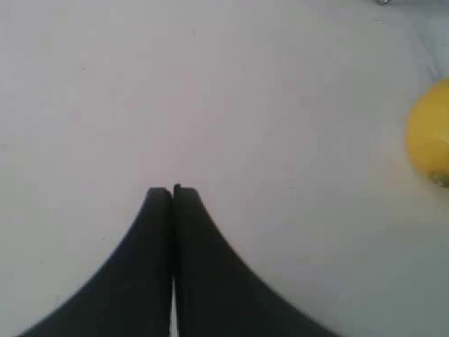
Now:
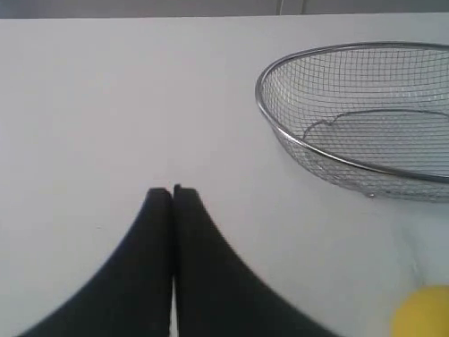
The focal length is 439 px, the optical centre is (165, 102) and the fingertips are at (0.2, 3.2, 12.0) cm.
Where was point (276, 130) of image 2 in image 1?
out of view
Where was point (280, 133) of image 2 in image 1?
out of view
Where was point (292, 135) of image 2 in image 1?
out of view
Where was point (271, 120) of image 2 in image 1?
out of view
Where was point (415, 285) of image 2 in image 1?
[432, 83]
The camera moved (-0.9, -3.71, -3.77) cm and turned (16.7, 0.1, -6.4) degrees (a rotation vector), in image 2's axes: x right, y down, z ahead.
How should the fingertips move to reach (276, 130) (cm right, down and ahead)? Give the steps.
Same point in image 1: out of view, so can't triangulate
Estimated depth ~ 36.2 cm
Right of the camera = (x - centre x) * depth / focal length = (276 - 165) * 36.2 / 439 = 9.2 cm
Down from the camera = (y - centre y) * depth / focal length = (130 - 102) * 36.2 / 439 = 2.3 cm
From the fingertips = (right, down, depth) - fingertips = (9.2, 2.3, 36.2) - (0.2, 3.2, 12.0) = (9.0, -0.9, 24.2) cm
Between the fingers? no
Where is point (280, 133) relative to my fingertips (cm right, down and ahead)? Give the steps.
Same point in image 1: out of view, so can't triangulate
Estimated depth ~ 36.2 cm
Right of the camera = (x - centre x) * depth / focal length = (280 - 165) * 36.2 / 439 = 9.5 cm
Down from the camera = (y - centre y) * depth / focal length = (133 - 102) * 36.2 / 439 = 2.6 cm
From the fingertips = (right, down, depth) - fingertips = (9.5, 2.6, 36.2) - (0.2, 3.2, 12.0) = (9.3, -0.6, 24.2) cm
Between the fingers? no
